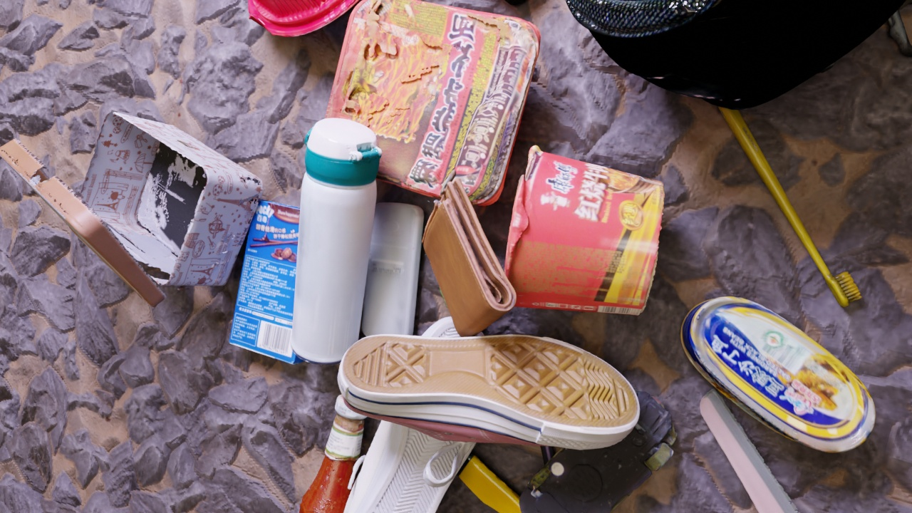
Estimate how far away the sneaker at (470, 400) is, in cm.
54.0
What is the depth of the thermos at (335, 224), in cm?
59.3
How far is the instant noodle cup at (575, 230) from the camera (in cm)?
53.1
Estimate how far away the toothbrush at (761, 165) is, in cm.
52.7
